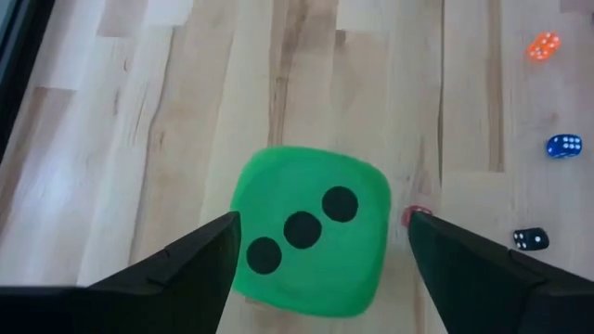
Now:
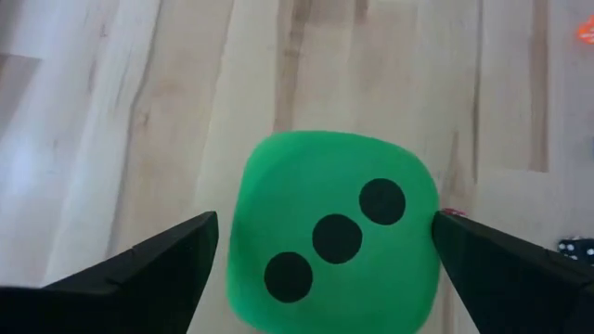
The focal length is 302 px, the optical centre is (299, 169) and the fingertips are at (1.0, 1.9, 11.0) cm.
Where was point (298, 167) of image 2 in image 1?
[276, 172]
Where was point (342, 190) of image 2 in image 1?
[309, 194]
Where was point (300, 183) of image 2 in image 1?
[277, 184]
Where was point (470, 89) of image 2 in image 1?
[435, 104]
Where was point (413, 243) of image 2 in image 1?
[361, 236]
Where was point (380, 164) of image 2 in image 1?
[340, 175]
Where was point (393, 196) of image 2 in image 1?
[348, 199]
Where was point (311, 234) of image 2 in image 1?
[283, 225]
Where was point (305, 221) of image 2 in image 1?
[279, 215]
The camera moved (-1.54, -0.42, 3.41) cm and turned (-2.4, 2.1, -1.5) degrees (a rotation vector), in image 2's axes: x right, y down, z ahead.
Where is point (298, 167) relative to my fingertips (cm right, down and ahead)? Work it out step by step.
In image 1: (276, 172)
Lens distortion: small
With the camera's turn undone = (276, 172) rotated by (2.4, -2.1, 1.5) degrees = (265, 159)
Shift in x = 265 - 298 = -33 px
Pixels from centre = 265 - 299 = -34 px
Depth = (focal length * move right - pixels from centre * move ahead) / shift = (302 * (-1.54) - (-34) * 3.41) / (-33) = (-465.08 - (-115.94)) / (-33) = -349.14 / (-33) = 10.6 cm
Right of the camera = (x - centre x) * depth / focal length = (298 - 299) * 10.6 / 302 = 0.0 cm
Down from the camera = (y - centre y) * depth / focal length = (167 - 169) * 10.6 / 302 = -0.1 cm
Offset = (right, down, depth) - fingertips = (0.0, -0.1, 10.6) - (1.0, 1.9, 11.0) = (-1.0, -2.0, -0.4) cm
Would the fingertips close on that exact spot? no
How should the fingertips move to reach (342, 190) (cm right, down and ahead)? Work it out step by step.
In image 1: (309, 194)
Lens distortion: small
With the camera's turn undone = (309, 194) rotated by (2.4, -2.1, 1.5) degrees = (297, 181)
Shift in x = 297 - 342 = -45 px
Pixels from centre = 297 - 299 = -2 px
Depth = (focal length * move right - pixels from centre * move ahead) / shift = (302 * (-1.54) - (-2) * 3.41) / (-45) = (-465.08 - (-6.82)) / (-45) = -458.26 / (-45) = 10.2 cm
Right of the camera = (x - centre x) * depth / focal length = (342 - 299) * 10.2 / 302 = 1.5 cm
Down from the camera = (y - centre y) * depth / focal length = (190 - 169) * 10.2 / 302 = 0.7 cm
Offset = (right, down, depth) - fingertips = (1.5, 0.7, 10.2) - (1.0, 1.9, 11.0) = (0.5, -1.2, -0.8) cm
Would the fingertips close on that exact spot? maybe
